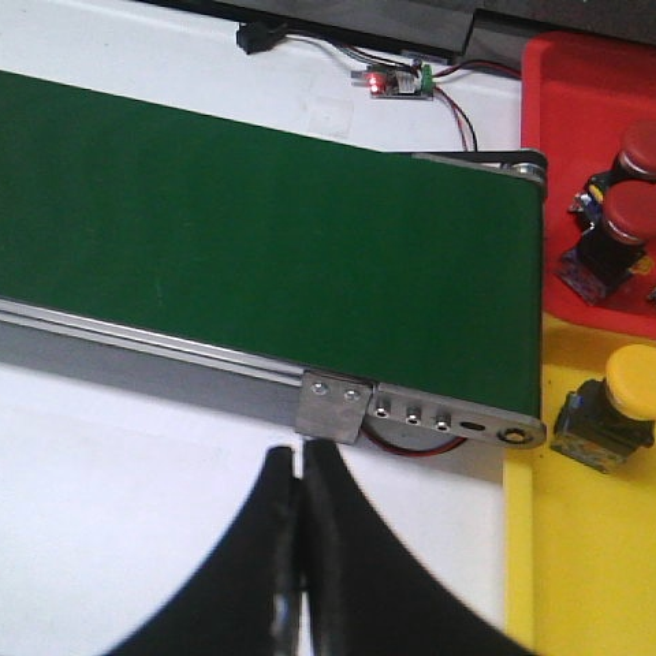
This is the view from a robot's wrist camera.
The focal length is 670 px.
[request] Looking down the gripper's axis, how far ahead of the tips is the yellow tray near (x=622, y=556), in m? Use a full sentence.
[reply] The forward offset of the yellow tray near (x=622, y=556) from the gripper's fingertips along the tool axis is 0.180m.
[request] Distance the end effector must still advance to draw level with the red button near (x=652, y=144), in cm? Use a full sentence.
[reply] Along the gripper's pointing direction, the red button near (x=652, y=144) lies ahead of the fingertips by 30.5cm.
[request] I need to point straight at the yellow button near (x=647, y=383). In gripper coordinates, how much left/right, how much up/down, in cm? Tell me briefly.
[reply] It's 15.6cm right and 6.8cm down in the gripper's frame.
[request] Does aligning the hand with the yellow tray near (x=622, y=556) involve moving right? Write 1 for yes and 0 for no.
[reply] 1
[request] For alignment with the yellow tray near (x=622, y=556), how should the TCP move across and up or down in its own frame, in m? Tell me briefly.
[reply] It's 0.160m right and 0.164m down in the gripper's frame.
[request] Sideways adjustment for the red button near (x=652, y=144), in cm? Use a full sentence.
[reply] Measured left/right from the fingertips, the red button near (x=652, y=144) sits 20.1cm right.
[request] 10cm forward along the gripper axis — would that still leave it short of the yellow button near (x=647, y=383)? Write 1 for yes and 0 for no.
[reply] 1
